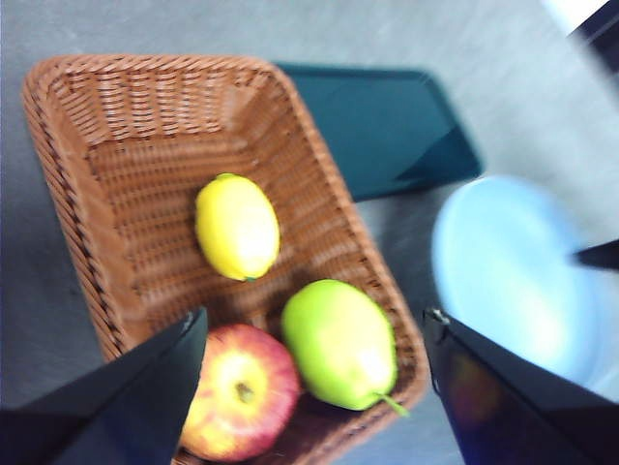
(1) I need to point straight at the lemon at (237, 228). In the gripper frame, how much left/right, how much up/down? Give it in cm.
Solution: Left by 5.3 cm / down by 2.8 cm.
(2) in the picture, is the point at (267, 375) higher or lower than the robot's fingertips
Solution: Lower.
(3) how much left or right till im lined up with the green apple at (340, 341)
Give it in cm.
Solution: Right by 1.5 cm.
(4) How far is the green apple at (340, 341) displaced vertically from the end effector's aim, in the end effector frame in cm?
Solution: Down by 8.7 cm.
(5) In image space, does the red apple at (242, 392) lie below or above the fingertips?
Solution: Below.
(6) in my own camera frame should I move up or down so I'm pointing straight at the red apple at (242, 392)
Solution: Down.
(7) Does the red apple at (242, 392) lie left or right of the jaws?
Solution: Left.
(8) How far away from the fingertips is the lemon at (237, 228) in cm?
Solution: About 17.2 cm.
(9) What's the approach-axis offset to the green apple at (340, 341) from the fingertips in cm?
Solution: About 11.7 cm.
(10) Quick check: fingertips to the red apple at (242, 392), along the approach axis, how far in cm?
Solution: About 8.0 cm.
